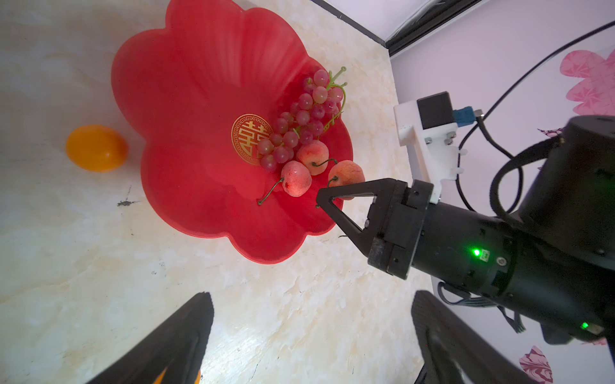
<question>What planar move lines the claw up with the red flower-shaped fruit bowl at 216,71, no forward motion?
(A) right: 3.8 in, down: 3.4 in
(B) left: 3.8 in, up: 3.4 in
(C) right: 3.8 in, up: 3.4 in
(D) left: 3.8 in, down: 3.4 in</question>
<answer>(B) left: 3.8 in, up: 3.4 in</answer>
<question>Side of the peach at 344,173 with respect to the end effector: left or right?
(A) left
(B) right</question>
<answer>(B) right</answer>
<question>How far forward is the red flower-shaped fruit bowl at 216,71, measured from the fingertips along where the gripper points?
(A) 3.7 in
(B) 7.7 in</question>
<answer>(B) 7.7 in</answer>
